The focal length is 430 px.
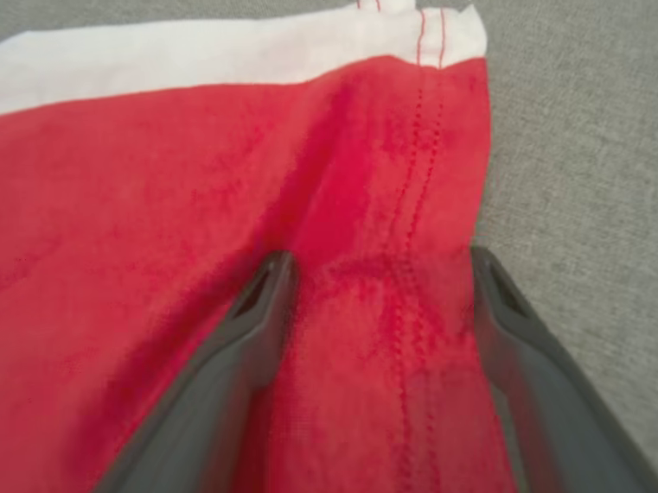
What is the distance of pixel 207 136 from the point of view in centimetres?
13.6

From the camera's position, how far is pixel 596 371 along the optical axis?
0.095 meters

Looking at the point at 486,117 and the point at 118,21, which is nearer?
the point at 486,117

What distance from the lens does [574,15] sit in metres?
0.140

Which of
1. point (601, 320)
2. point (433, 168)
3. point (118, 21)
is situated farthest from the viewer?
point (118, 21)

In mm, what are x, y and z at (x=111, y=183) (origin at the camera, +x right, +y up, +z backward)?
(-66, 19, -135)

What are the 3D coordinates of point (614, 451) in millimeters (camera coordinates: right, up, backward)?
(41, -30, -59)

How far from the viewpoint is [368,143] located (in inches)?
4.94

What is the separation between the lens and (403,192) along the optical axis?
11.8cm

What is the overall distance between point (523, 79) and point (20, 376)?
166 mm

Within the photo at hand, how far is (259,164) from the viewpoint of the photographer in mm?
128

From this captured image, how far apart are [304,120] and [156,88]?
5.7 cm

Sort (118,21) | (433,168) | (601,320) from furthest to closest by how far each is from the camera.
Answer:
1. (118,21)
2. (433,168)
3. (601,320)

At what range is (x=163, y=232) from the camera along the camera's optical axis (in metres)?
0.125

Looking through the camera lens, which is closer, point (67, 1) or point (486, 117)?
point (486, 117)

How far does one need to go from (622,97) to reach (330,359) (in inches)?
4.71

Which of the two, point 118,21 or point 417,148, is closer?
point 417,148

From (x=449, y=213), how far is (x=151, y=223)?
8.5cm

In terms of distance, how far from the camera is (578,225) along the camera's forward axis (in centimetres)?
10.9

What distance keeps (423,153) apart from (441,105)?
0.016 metres

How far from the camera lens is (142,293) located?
11.8cm

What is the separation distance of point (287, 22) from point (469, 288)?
112 millimetres

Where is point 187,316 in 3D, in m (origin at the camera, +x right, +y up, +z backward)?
(-0.036, -0.018, -0.114)
